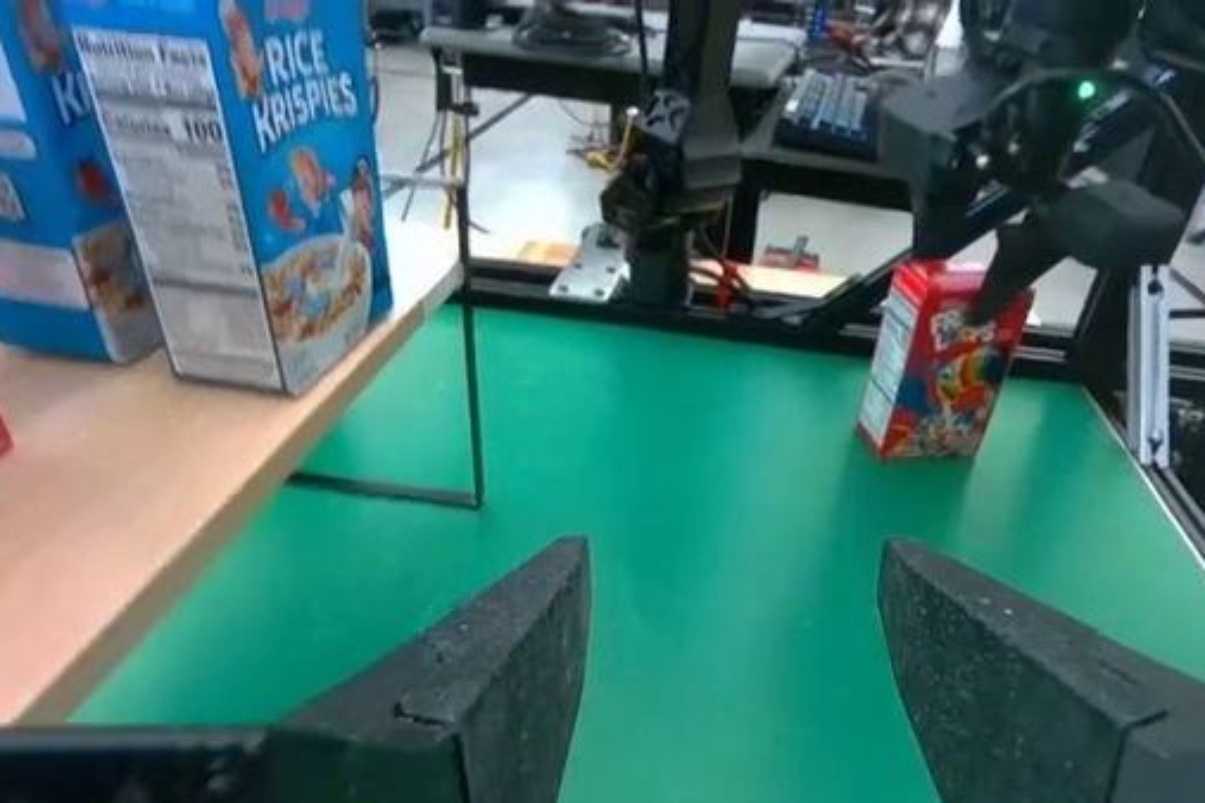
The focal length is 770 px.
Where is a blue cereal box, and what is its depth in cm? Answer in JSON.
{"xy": [229, 81], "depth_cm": 19.0}
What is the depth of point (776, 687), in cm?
34.4
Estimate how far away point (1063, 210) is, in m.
0.373
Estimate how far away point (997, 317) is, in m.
0.451
